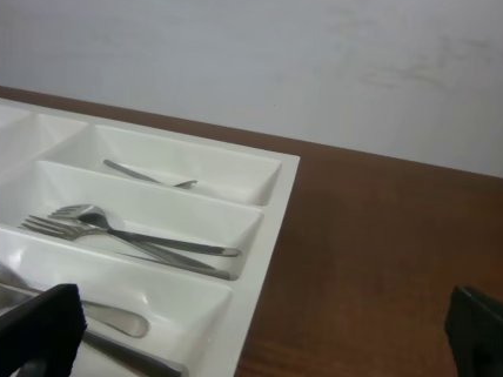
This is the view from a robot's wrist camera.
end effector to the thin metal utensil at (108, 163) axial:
37 centimeters
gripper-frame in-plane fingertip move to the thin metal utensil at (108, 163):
left 20 centimeters, down 13 centimeters
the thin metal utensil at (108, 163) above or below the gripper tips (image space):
above
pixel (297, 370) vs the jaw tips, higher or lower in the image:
lower
